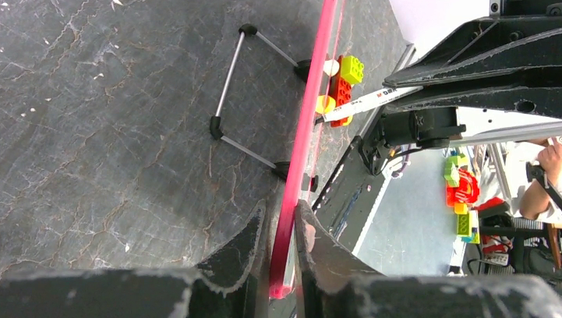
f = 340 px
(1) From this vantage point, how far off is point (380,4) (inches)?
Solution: 28.1 in
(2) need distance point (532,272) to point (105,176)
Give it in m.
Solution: 4.357 m
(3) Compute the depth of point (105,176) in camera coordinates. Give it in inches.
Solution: 11.3 in
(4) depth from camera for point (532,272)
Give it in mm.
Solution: 3428 mm
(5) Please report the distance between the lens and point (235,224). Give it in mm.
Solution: 382 mm
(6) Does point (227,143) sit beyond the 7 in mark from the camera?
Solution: Yes
